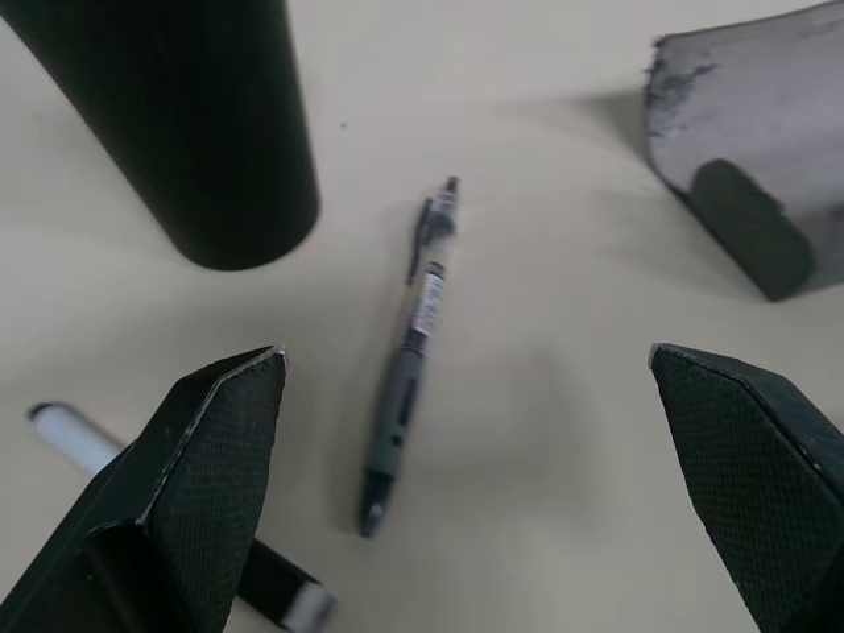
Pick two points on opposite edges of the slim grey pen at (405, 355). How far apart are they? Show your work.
Physical size: about 1.0 cm
Endpoints: (392, 352), (425, 360)
Apparent size = sqrt((425 - 392)^2 + (360 - 352)^2) = 34 px
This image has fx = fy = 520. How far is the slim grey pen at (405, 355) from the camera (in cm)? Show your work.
Depth = focal length * physical size / apparent size = 520 * 1.0 / 34 = 15.3 cm
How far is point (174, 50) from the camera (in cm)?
12.4
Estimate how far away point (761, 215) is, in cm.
16.7
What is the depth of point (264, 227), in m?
0.181
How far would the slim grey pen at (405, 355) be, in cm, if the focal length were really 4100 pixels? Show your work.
Depth = focal length * physical size / apparent size = 4100 * 1.0 / 34 = 120.6 cm
